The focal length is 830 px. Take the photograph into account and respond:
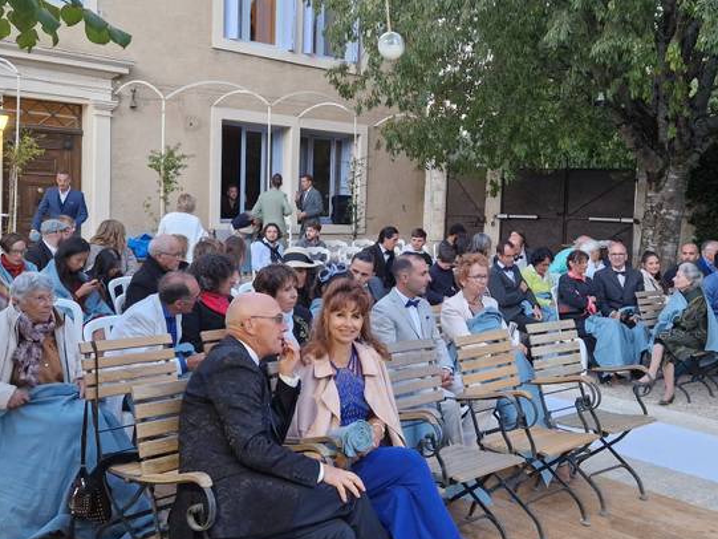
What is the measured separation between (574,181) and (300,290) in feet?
39.8

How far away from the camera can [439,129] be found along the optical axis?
506 inches

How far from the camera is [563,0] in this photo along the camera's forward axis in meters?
10.3

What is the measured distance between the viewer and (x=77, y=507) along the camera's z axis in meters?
3.88

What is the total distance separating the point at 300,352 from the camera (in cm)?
381

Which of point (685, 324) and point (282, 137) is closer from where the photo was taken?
point (685, 324)

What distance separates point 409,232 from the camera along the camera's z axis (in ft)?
58.8

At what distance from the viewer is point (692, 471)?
17.7ft

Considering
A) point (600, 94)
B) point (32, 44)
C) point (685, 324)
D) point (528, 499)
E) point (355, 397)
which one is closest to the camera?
point (32, 44)

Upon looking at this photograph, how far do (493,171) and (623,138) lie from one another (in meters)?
2.84

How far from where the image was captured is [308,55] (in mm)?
15288

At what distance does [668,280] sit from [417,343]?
6895 millimetres

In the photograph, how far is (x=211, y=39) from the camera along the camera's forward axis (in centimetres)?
1392

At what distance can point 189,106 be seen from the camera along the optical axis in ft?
45.3

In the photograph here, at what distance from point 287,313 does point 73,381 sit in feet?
4.32

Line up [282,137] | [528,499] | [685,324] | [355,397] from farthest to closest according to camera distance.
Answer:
1. [282,137]
2. [685,324]
3. [528,499]
4. [355,397]

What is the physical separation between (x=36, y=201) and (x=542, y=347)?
9802mm

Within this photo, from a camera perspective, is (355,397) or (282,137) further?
(282,137)

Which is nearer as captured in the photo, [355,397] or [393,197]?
[355,397]

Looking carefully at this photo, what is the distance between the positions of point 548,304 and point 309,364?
505 centimetres

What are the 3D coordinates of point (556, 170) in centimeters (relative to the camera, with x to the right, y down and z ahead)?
(432, -216, 1778)

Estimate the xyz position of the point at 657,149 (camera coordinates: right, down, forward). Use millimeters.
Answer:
(4660, -1870, 12572)

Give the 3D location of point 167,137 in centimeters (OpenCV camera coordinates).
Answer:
(-309, -216, 1366)
